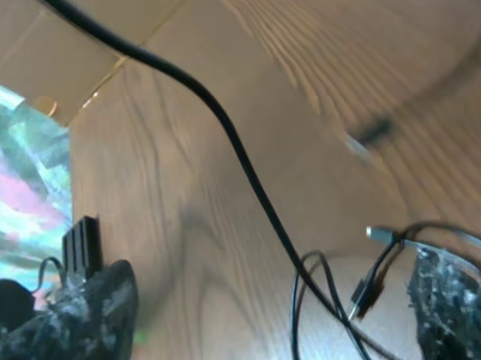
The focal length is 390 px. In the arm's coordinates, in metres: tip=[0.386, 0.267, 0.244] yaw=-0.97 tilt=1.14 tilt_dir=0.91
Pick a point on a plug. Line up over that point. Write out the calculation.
Plug: at (365, 295)
Going straight down, the gripper lands: below the picture
Gap right in the picture ~ -0.061 m
Gap up in the picture ~ 0.068 m
Picture right, in the arm's axes = (cos(yaw), sin(yaw)) = (cos(-0.97), sin(-0.97)) = (0.565, -0.825)
Picture up, in the arm's axes = (-sin(yaw), cos(yaw)) = (0.825, 0.565)
Move = gap right * picture right + gap up * picture up = -0.061 * (0.565, -0.825) + 0.068 * (0.825, 0.565) = (0.022, 0.089) m
New position = tip + move = (0.386, 0.267) + (0.022, 0.089) = (0.408, 0.356) m
Distance to move = sqrt(0.022**2 + 0.089**2) = 0.092 m
Lined up to begin with (within 0.02 m)? 0.092 >= 0.02, so no
